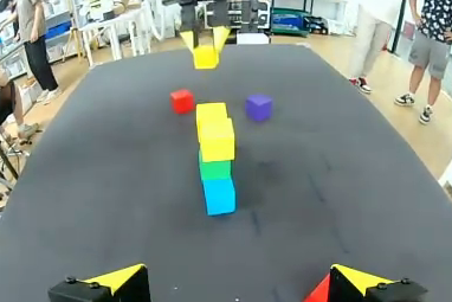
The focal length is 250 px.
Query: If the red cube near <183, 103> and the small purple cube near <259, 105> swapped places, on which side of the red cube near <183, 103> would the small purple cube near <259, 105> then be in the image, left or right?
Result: Left.
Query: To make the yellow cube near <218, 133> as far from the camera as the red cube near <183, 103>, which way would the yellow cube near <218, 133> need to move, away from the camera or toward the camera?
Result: Away from the camera.
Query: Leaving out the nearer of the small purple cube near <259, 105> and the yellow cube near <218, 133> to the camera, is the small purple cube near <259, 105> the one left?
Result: Yes.
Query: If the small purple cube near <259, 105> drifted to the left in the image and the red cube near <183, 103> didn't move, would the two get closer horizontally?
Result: Yes.
